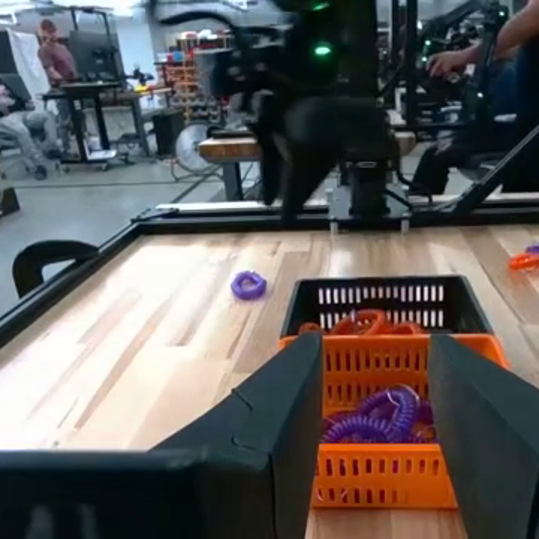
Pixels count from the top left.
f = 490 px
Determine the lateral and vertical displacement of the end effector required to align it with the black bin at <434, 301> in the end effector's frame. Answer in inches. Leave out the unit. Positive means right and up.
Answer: (3.0, -4.9)
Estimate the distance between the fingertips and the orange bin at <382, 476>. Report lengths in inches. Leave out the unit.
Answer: 7.3
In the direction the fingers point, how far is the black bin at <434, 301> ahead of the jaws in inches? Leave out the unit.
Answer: 12.7
